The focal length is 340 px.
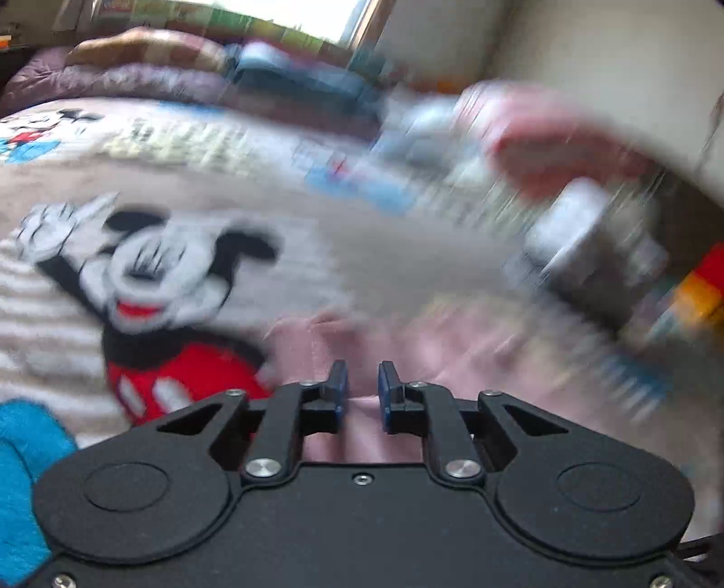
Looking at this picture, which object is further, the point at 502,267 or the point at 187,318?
the point at 502,267

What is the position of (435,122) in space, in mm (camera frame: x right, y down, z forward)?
(278, -652, 1175)

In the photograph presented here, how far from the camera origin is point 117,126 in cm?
44.7

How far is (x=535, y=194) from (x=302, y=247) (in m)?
0.792

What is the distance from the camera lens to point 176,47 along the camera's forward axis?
73.4 centimetres

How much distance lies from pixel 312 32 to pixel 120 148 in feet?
3.988

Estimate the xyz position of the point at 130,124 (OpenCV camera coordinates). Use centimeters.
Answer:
(-45.6, -32.5, 48.2)

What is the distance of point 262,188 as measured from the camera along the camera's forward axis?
15.56 inches

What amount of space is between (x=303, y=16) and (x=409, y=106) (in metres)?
0.695

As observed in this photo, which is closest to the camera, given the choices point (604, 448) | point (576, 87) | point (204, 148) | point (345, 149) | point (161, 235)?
point (604, 448)

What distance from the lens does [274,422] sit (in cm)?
7.4

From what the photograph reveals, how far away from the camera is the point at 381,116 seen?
111.3 cm

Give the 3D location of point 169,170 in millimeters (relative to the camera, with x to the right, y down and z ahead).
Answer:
(-239, -147, 346)

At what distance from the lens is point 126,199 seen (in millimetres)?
258

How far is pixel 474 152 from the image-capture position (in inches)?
41.33

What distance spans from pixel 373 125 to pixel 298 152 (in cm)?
54.4

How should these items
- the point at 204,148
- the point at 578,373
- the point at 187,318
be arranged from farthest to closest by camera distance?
1. the point at 204,148
2. the point at 578,373
3. the point at 187,318

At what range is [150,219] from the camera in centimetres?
24.5

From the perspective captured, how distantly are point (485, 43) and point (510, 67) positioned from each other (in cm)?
22.4

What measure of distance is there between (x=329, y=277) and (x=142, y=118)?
63.8cm

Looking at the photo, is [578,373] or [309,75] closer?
[578,373]

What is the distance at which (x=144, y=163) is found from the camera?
1.121 ft
